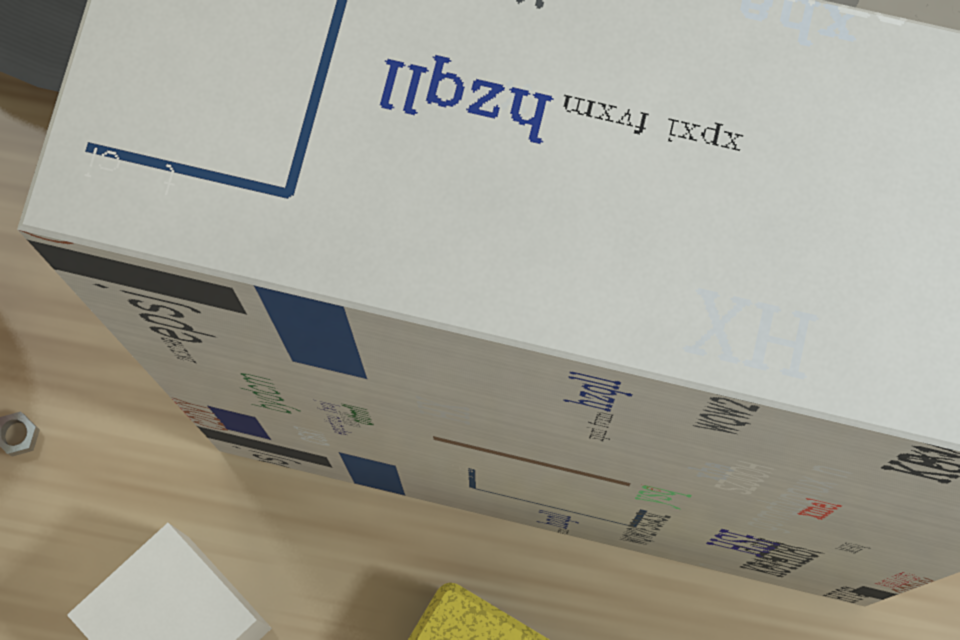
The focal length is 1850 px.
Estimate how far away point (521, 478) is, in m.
0.387
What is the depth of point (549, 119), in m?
0.269
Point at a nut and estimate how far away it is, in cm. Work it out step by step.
Pixel: (29, 439)
Opposite edges: (13, 413), (23, 452)
Span in pixels = √((23 − 13)² + (452 − 413)²) = 40 px
Real span ≈ 1.0 cm
Distance = focal length × real span / span in pixels = 1850 × 1.0 / 40 = 46.2 cm
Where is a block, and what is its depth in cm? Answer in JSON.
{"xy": [168, 598], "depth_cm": 42.9}
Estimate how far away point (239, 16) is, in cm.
27.3
